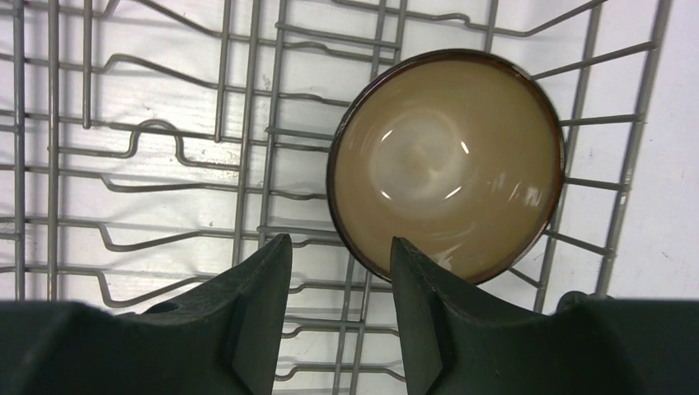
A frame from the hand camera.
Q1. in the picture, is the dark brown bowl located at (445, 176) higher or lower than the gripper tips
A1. higher

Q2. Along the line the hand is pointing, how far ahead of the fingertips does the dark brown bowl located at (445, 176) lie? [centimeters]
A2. ~6.7 cm

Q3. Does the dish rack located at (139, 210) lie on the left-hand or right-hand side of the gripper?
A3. left

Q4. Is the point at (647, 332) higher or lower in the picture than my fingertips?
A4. lower

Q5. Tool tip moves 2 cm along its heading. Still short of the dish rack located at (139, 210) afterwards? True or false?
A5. true

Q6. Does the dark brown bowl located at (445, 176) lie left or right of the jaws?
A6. right

